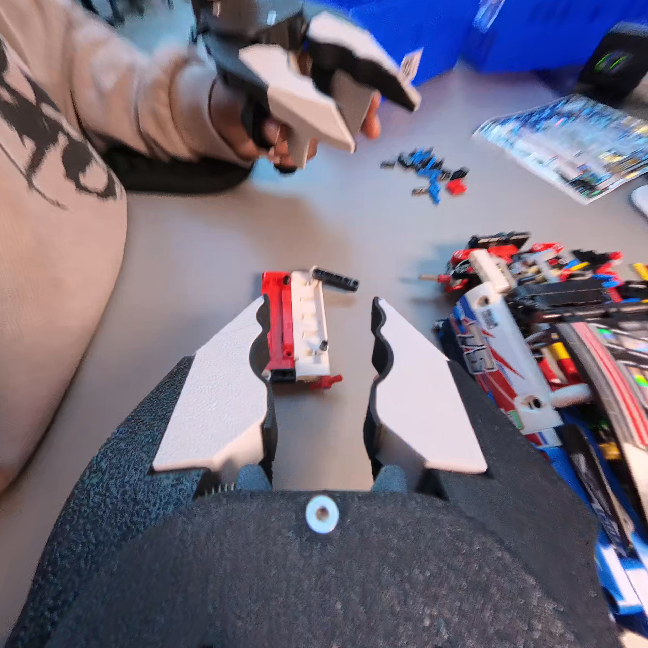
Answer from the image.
Along the viewing direction, how far away is the point at (257, 433)?
It's 6.8 cm away.
Can you see whether the point at (158, 7) or the point at (469, 387) is farther from the camera?
That's the point at (158, 7).
The point at (409, 333) is how far from the camera?
10.4 cm.
Measure the straight-line distance from the point at (179, 247) to the point at (158, 7).
About 466.1 cm.
How far from the camera would you say the point at (469, 260) is?
Depth: 20.0 cm.
